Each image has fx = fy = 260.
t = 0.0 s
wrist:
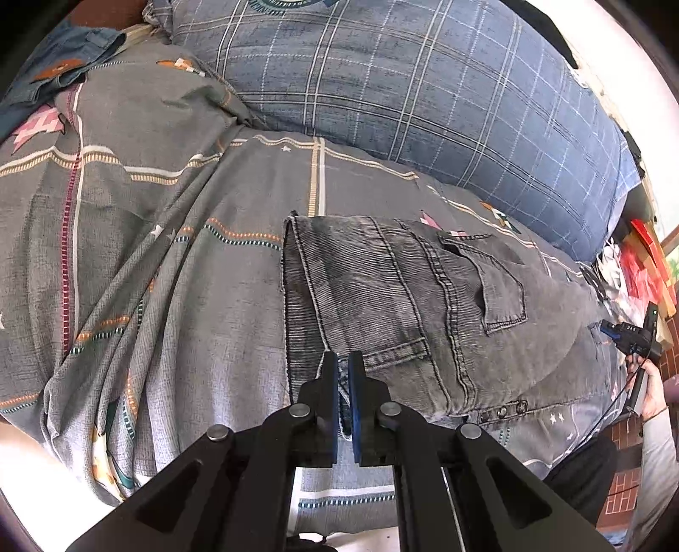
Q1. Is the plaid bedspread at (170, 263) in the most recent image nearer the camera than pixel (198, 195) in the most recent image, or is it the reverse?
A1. the plaid bedspread at (170, 263) in the most recent image

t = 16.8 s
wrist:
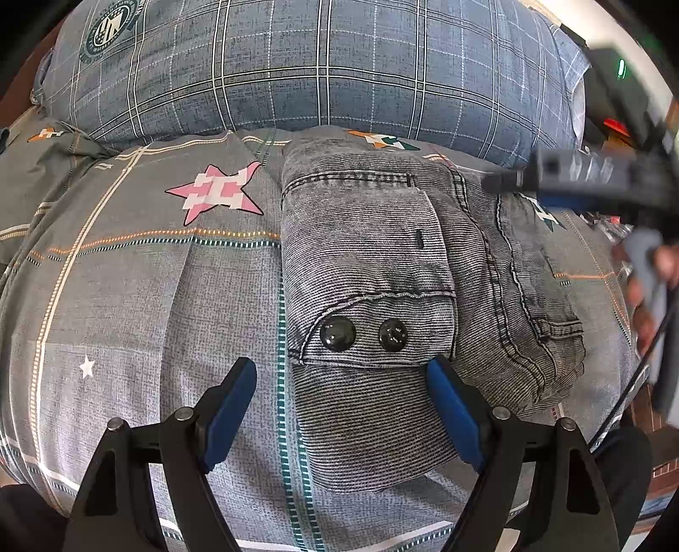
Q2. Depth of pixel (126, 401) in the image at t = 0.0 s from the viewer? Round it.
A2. 0.11 m

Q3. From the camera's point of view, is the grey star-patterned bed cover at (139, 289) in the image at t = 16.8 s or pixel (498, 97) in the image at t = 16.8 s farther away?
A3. pixel (498, 97) in the image at t = 16.8 s

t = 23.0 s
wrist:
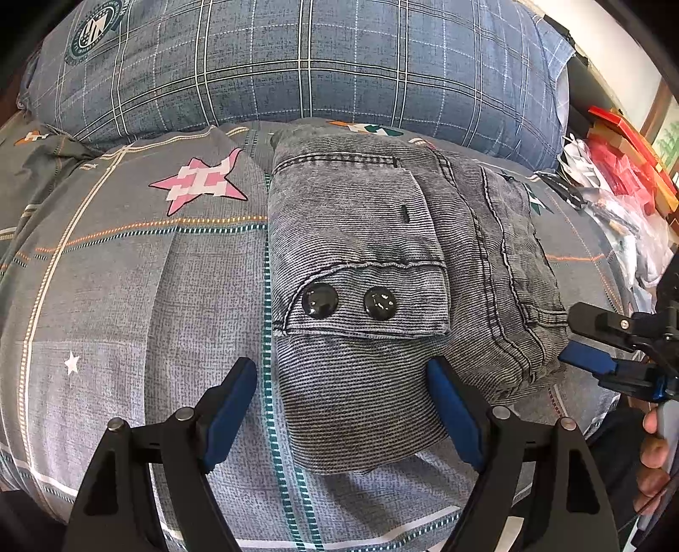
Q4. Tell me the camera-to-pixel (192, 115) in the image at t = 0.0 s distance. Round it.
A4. 0.24 m

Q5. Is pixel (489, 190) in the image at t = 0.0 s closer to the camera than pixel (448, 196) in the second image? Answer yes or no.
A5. no

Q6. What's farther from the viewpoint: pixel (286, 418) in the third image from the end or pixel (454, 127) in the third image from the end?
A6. pixel (454, 127) in the third image from the end

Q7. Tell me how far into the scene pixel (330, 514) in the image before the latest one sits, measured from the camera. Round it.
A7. 0.10 m

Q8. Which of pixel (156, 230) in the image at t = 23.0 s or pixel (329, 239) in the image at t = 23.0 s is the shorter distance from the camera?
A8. pixel (329, 239) in the image at t = 23.0 s

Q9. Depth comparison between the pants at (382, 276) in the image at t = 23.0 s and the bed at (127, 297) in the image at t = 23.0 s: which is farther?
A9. the bed

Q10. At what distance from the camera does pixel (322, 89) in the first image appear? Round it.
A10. 0.28 m

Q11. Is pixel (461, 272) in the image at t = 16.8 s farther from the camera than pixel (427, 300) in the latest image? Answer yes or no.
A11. yes

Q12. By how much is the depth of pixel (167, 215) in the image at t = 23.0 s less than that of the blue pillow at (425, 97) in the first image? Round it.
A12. 0.11 m

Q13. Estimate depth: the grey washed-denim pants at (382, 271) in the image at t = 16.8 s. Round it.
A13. 0.12 m

